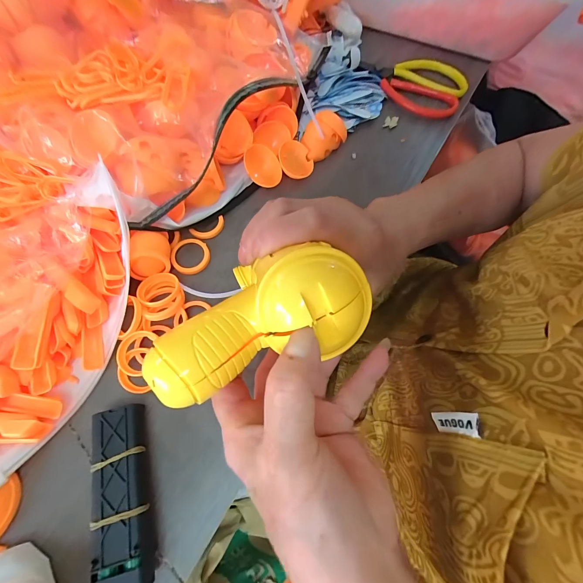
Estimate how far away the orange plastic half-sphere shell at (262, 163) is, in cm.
28.8
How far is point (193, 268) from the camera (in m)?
0.264
